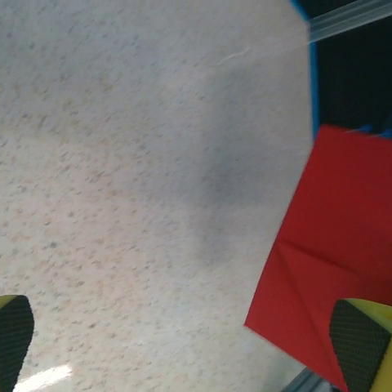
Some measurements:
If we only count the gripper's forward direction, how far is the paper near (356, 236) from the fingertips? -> 5.1 in forward.
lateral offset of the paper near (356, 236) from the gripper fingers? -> Maybe 5.1 in right.
